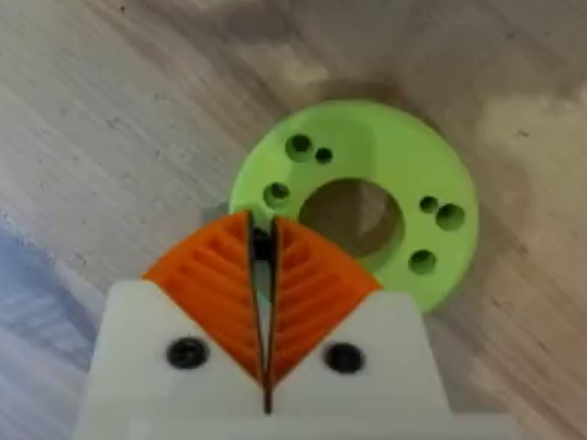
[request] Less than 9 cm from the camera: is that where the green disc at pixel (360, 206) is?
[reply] No.
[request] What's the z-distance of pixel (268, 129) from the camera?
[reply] 20.9 cm.
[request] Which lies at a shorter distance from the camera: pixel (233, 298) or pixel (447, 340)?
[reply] Pixel (233, 298).
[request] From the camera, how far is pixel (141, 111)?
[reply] 21.0 cm.
